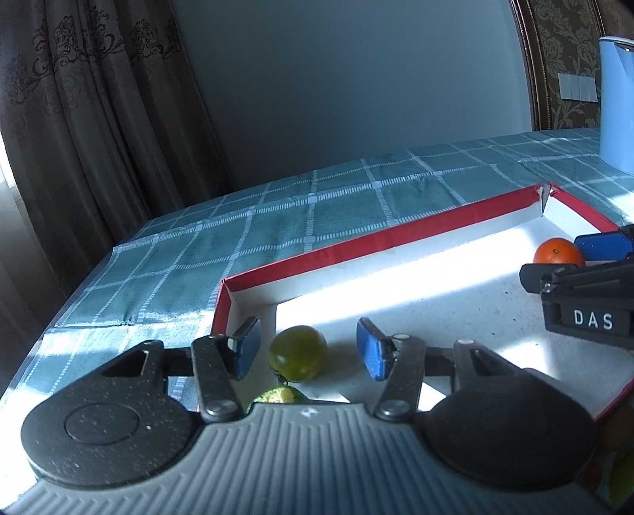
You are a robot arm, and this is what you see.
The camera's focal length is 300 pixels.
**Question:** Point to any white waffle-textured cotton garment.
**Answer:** I can't find the white waffle-textured cotton garment in this picture.

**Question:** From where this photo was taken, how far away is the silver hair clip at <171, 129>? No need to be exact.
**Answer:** I can't find the silver hair clip in this picture.

